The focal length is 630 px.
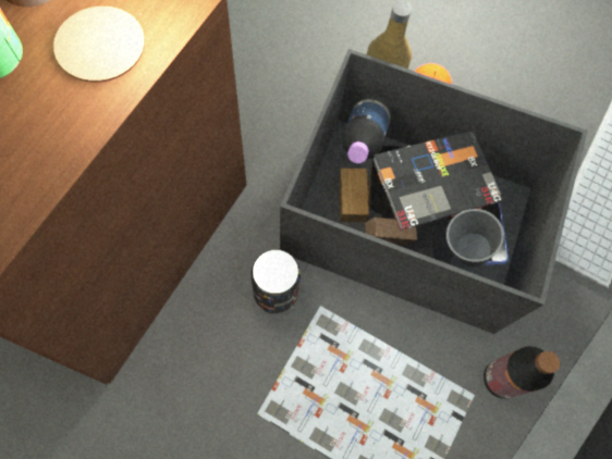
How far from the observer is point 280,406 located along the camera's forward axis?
3.418 ft

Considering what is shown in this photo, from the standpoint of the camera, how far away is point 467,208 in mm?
999

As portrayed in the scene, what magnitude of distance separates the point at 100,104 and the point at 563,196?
0.692 metres

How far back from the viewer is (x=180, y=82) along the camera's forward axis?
701 mm

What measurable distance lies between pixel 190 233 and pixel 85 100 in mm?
403

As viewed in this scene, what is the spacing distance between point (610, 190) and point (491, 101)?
35.6cm

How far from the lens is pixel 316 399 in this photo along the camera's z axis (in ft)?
3.438

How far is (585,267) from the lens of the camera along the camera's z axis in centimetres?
113.1

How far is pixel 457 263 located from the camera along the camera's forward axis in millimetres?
1138

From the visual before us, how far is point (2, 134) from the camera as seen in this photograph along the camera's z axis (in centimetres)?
62.0

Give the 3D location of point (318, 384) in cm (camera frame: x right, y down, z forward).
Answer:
(2.1, 25.9, 105.7)

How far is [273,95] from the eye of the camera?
4.085ft

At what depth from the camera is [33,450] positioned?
1.002 metres

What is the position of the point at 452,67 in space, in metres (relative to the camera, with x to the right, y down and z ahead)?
(0.298, -0.330, 1.285)

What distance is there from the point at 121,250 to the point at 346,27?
2.464ft

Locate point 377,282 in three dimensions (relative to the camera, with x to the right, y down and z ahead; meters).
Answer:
(0.122, 0.090, 1.080)
